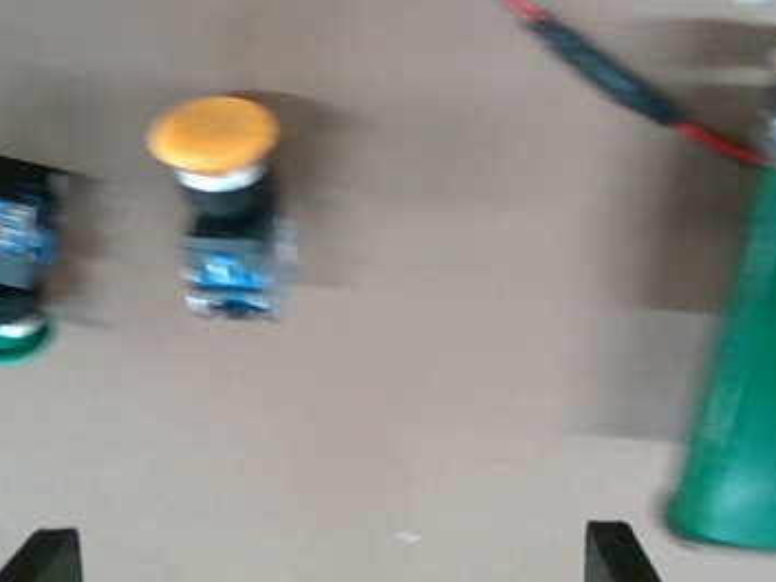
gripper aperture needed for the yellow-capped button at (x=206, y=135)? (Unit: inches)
1.7
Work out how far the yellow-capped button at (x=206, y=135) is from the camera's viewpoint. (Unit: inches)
11.0
